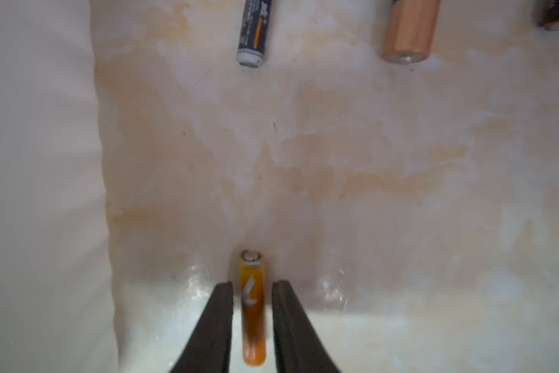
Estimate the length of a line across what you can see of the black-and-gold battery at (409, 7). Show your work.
True span ≈ 1.4 cm
Edges: (392, 4), (437, 13)
Span in pixels = √((437 − 392)² + (13 − 4)²) = 46 px
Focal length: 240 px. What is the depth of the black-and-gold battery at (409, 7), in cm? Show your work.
Depth = focal length × true span / span in pixels = 240 × 1.4 / 46 = 7.3 cm
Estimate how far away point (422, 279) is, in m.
0.100
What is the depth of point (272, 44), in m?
0.090
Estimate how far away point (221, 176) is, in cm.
9.7
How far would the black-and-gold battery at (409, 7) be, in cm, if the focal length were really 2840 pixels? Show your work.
Depth = focal length × true span / span in pixels = 2840 × 1.4 / 46 = 86.4 cm
